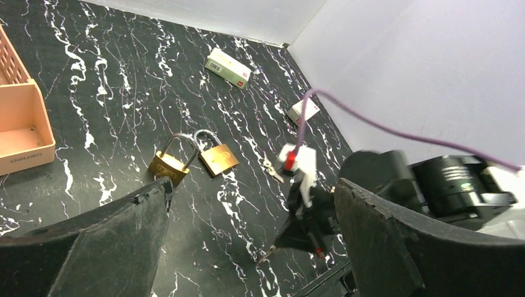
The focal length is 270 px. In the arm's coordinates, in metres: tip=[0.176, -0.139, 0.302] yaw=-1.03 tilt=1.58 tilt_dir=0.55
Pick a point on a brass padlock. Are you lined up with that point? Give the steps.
Brass padlock: pixel (219, 160)
Spot straight below the gripper: (128, 289)
Error right in the image ≈ 0.094 m
Error up in the image ≈ 0.235 m
Image right, in the arm's axes = (cos(yaw), sin(yaw)) = (cos(-1.03), sin(-1.03)) = (0.515, -0.857)
Image up, in the arm's axes = (-sin(yaw), cos(yaw)) = (0.857, 0.515)
Move = error right * image right + error up * image up = 0.094 * (0.515, -0.857) + 0.235 * (0.857, 0.515) = (0.250, 0.040) m
Goal = tip + move = (0.176, -0.139) + (0.250, 0.040) = (0.426, -0.099) m
Length of the move = sqrt(0.250^2 + 0.040^2) = 0.253 m
Lined up (within 0.02 m)? 0.253 >= 0.02, so no
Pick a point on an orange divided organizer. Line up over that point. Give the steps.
Orange divided organizer: pixel (26, 134)
Spot straight below the gripper: (128, 289)
Error right in the image ≈ -0.188 m
Error up in the image ≈ 0.168 m
Image right, in the arm's axes = (cos(yaw), sin(yaw)) = (cos(-1.03), sin(-1.03)) = (0.515, -0.857)
Image up, in the arm's axes = (-sin(yaw), cos(yaw)) = (0.857, 0.515)
Move = error right * image right + error up * image up = -0.188 * (0.515, -0.857) + 0.168 * (0.857, 0.515) = (0.047, 0.248) m
Goal = tip + move = (0.176, -0.139) + (0.047, 0.248) = (0.223, 0.109) m
Length of the move = sqrt(0.047^2 + 0.248^2) = 0.252 m
Lined up to begin with (within 0.02 m)? 0.252 >= 0.02, so no
